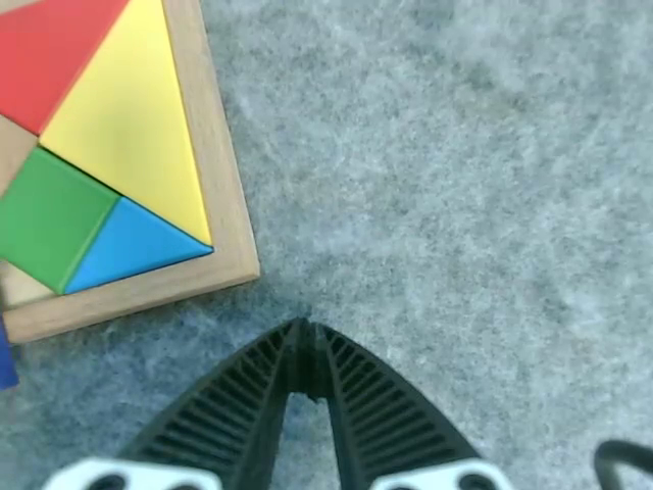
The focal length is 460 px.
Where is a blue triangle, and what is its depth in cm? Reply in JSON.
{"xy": [135, 242], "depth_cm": 13.6}
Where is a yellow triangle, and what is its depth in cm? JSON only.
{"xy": [118, 127], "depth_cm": 14.1}
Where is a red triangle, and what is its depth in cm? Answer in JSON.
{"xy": [51, 38], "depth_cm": 14.9}
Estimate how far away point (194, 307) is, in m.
0.140
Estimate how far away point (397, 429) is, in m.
0.087
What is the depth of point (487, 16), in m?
0.140
